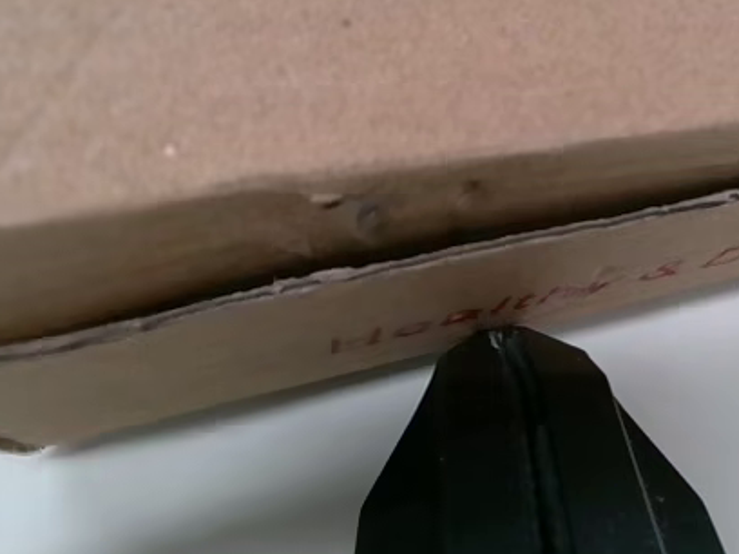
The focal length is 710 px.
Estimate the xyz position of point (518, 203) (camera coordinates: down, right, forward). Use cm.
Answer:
(-0.7, 1.3, 6.3)

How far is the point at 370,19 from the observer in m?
0.061

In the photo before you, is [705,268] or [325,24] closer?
[325,24]

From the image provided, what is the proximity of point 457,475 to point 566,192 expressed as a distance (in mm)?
27

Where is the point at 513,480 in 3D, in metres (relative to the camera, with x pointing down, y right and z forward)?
(0.018, 0.013, 0.061)

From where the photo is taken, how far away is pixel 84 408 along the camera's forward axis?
0.078m

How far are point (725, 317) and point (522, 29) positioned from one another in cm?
7.8

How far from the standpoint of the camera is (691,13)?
0.220ft

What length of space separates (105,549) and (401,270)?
63 mm

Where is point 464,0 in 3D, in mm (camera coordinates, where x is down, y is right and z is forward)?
(-25, 9, 63)

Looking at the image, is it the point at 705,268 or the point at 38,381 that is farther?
the point at 705,268

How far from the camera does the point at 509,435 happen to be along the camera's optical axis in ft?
0.213

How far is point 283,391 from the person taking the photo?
0.106 metres

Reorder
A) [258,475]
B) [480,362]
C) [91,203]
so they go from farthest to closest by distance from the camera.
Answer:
[258,475], [480,362], [91,203]

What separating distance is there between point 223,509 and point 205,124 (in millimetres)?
63

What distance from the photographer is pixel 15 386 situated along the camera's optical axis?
68mm

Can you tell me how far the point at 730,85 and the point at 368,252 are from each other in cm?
3.7

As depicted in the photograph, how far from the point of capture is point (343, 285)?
64 mm

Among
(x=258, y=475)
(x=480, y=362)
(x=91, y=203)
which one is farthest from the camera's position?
(x=258, y=475)

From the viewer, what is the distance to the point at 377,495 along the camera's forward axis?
0.216 ft

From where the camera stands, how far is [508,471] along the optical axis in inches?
2.43

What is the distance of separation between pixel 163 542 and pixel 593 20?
0.084 m
